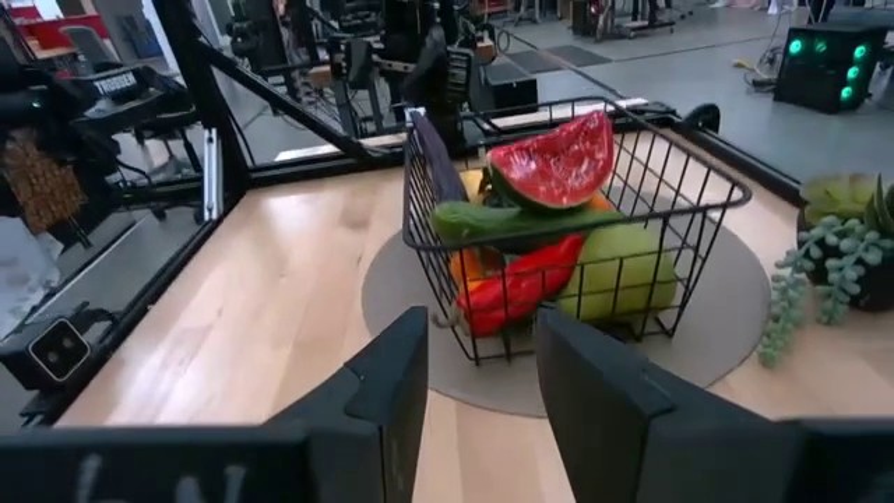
In the frame, the dark eggplant relative to the green pear is on the left.
Considering only the image's vertical axis, the way the dark eggplant lies from the red pepper is up.
depth from camera, the dark eggplant vs the green pear: farther
Vertical direction of the green pear from the dark eggplant in the frame: down
